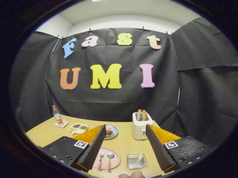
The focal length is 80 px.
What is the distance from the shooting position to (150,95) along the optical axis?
84.5 centimetres

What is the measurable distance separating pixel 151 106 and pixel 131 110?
24.3 centimetres

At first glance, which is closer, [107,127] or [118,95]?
[107,127]

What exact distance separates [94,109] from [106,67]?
0.541 metres

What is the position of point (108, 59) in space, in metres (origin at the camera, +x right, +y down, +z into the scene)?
(-0.121, -0.373, 0.845)

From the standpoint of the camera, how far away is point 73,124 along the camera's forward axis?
0.568m

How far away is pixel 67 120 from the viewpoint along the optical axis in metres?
0.636

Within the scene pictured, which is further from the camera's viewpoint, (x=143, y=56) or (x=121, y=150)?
(x=143, y=56)

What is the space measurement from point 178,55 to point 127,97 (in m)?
0.900

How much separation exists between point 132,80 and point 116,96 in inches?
10.17

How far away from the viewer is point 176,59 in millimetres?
763

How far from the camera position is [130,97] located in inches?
33.01

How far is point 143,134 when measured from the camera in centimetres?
39.8

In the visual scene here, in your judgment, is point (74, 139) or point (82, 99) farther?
point (82, 99)

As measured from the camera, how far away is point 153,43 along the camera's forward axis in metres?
0.829

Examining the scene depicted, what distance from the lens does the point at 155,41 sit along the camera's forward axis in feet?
2.706

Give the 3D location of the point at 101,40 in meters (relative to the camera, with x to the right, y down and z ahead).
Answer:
(-0.252, -0.721, 0.836)
